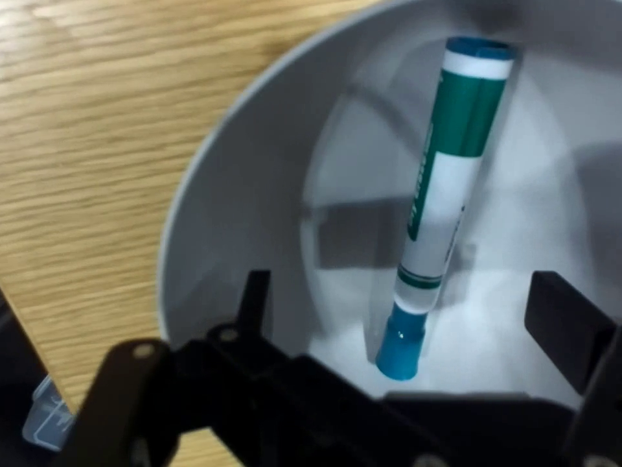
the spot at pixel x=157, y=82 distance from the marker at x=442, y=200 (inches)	4.1
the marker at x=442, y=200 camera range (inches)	6.2
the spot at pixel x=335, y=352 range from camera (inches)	8.3
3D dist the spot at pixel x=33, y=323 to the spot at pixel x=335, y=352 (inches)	5.1
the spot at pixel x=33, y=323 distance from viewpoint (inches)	7.9
